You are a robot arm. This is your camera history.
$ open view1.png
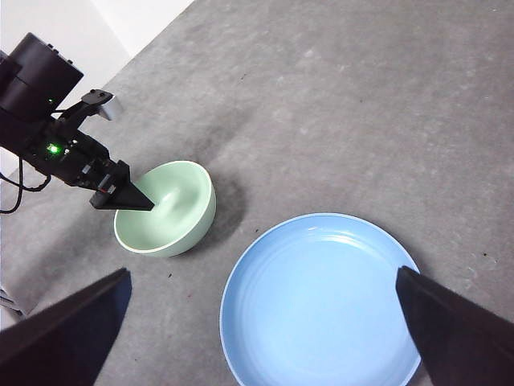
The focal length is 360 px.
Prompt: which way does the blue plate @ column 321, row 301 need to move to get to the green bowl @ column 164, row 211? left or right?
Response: left

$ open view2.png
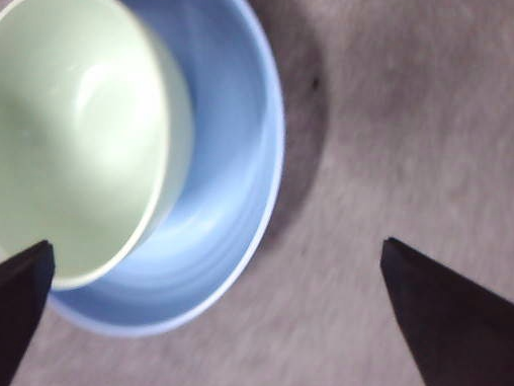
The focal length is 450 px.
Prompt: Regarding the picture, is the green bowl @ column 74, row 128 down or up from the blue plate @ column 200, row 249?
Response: up

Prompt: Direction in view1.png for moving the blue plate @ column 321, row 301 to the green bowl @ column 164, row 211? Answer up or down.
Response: up

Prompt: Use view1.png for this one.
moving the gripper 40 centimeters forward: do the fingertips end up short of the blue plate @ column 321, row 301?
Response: Nope

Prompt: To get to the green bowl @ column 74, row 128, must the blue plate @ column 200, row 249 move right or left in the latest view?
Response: left

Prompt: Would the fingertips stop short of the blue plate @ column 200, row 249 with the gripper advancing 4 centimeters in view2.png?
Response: Yep

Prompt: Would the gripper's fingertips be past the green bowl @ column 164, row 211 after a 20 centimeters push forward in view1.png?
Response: Nope

